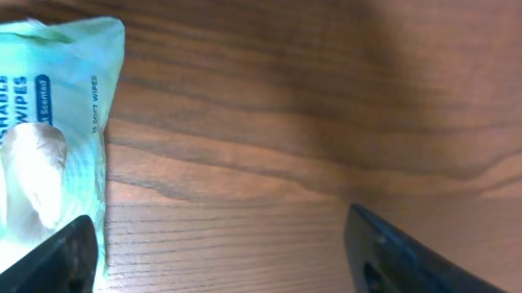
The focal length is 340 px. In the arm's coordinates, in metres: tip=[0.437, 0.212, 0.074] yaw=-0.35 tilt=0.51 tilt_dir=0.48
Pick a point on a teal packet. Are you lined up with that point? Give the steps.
Teal packet: pixel (10, 75)
Spot straight below the gripper: (155, 177)
Gap right in the picture ≈ -0.056 m
Gap up in the picture ≈ 0.048 m
Picture right, in the arm's axes = (cos(yaw), sin(yaw)) = (cos(-0.35), sin(-0.35)) = (0.939, -0.343)
Picture up, in the arm's axes = (-sin(yaw), cos(yaw)) = (0.343, 0.939)
Move = gap right · picture right + gap up · picture up = -0.056 · (0.939, -0.343) + 0.048 · (0.343, 0.939) = (-0.036, 0.064) m
Goal = tip + move = (0.437, 0.212) + (-0.036, 0.064) = (0.401, 0.276) m
Distance to move = √((-0.036)² + 0.064²) = 0.073 m
Lined up (within 0.02 m)? 0.073 ≥ 0.02, so no
